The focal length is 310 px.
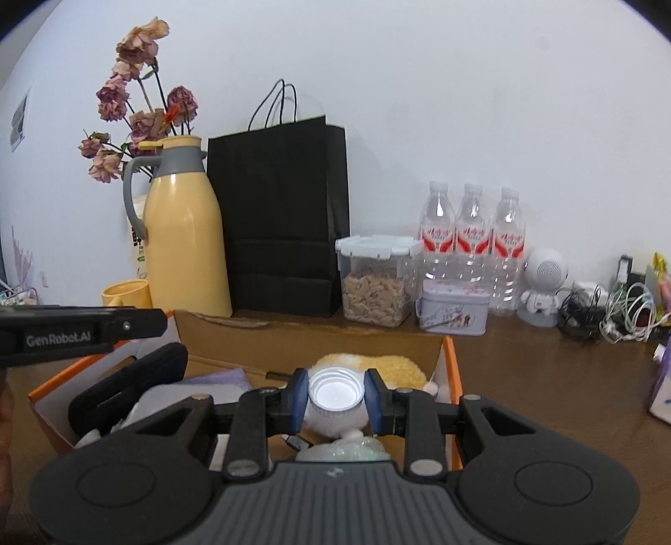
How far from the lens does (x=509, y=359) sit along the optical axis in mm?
364

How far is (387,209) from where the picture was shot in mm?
547

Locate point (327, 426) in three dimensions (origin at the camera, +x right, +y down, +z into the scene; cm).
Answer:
(-0.5, 7.4, 17.8)

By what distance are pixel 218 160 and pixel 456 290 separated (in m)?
0.47

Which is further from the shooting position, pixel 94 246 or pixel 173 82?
pixel 94 246

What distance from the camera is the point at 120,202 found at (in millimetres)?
746

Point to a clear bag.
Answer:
(344,453)

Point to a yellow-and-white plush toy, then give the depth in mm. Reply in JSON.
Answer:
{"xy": [390, 367], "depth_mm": 254}

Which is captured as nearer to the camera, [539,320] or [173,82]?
[539,320]

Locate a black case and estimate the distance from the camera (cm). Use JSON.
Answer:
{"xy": [126, 390], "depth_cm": 21.6}

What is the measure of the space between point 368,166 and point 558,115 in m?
0.39

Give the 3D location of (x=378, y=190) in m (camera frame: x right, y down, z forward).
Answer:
(0.076, -0.204, 0.540)

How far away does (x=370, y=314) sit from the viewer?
0.48 metres

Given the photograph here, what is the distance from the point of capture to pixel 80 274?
930 millimetres

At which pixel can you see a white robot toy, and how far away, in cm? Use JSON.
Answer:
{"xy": [543, 289], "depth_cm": 45.1}

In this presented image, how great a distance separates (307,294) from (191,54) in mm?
689

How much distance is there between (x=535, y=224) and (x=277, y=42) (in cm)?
63.3

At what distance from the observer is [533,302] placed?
1.542 feet

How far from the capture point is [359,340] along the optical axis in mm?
300

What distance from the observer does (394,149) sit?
50.4 centimetres

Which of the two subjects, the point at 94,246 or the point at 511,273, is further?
the point at 94,246
